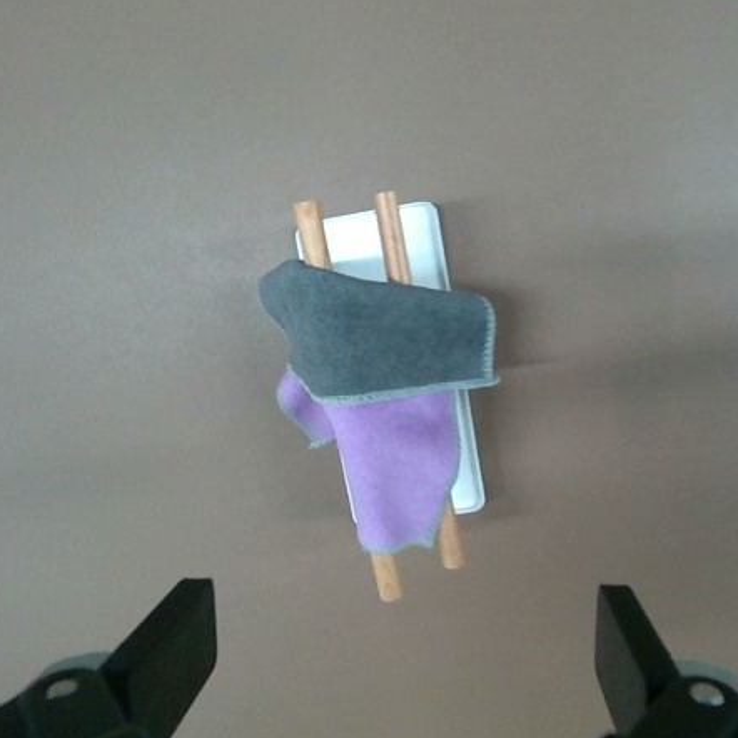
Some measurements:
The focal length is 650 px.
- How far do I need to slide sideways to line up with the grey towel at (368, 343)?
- left: 3.6 cm
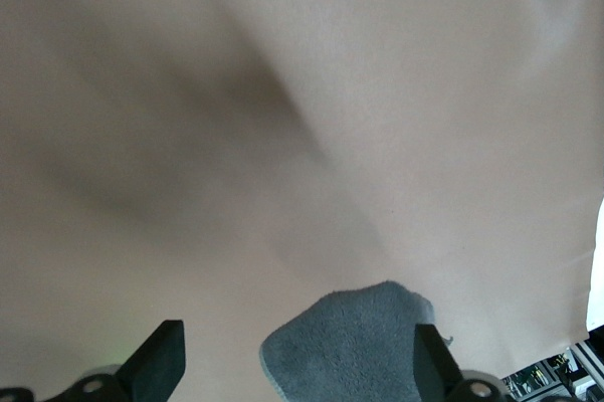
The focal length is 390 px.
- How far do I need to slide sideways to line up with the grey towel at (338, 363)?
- right: 1.8 cm
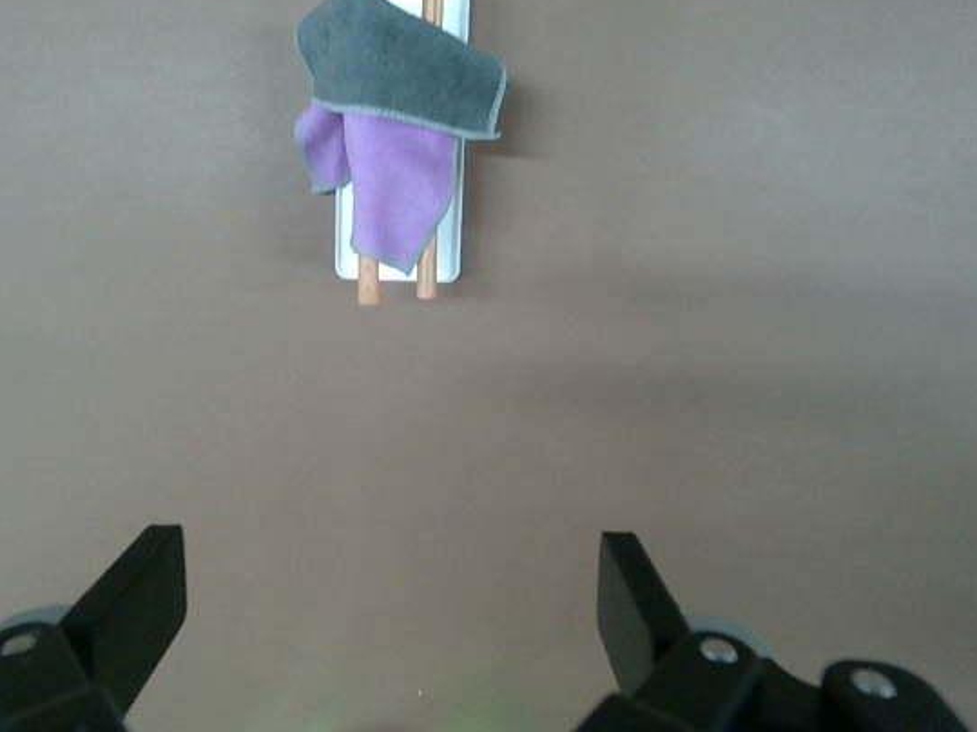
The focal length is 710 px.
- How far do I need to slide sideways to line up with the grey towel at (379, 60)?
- left: 2.8 cm
